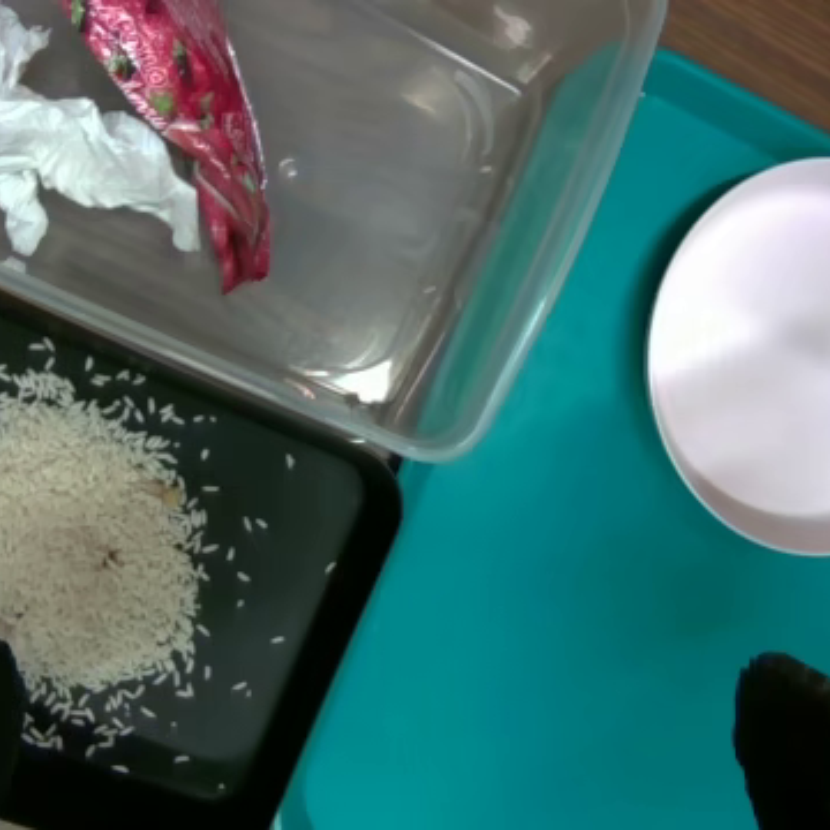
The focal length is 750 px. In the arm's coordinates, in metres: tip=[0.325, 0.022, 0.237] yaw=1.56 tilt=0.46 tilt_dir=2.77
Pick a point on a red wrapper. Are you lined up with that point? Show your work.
Red wrapper: pixel (157, 38)
Spot straight below the gripper: (289, 476)
Error right in the picture ~ -0.052 m
Error up in the picture ~ 0.170 m
Picture right, in the arm's axes = (cos(yaw), sin(yaw)) = (cos(1.56), sin(1.56)) = (0.011, 1.000)
Picture up, in the arm's axes = (-sin(yaw), cos(yaw)) = (-1.000, 0.011)
Move = error right * picture right + error up * picture up = -0.052 * (0.011, 1.000) + 0.170 * (-1.000, 0.011) = (-0.171, -0.050) m
Target = tip + move = (0.325, 0.022) + (-0.171, -0.050) = (0.154, -0.028) m
Distance to move = sqrt((-0.171)**2 + (-0.050)**2) = 0.178 m
Lined up (within 0.02 m)? 0.178 >= 0.02, so no
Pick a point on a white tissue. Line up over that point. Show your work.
White tissue: pixel (3, 137)
Spot straight below the gripper: (289, 476)
Error right in the picture ~ -0.105 m
Error up in the picture ~ 0.129 m
Picture right, in the arm's axes = (cos(yaw), sin(yaw)) = (cos(1.56), sin(1.56)) = (0.011, 1.000)
Picture up, in the arm's axes = (-sin(yaw), cos(yaw)) = (-1.000, 0.011)
Move = error right * picture right + error up * picture up = -0.105 * (0.011, 1.000) + 0.129 * (-1.000, 0.011) = (-0.130, -0.104) m
Target = tip + move = (0.325, 0.022) + (-0.130, -0.104) = (0.195, -0.082) m
Distance to move = sqrt((-0.130)**2 + (-0.104)**2) = 0.166 m
Lined up before moving (within 0.02 m)? 0.166 >= 0.02, so no
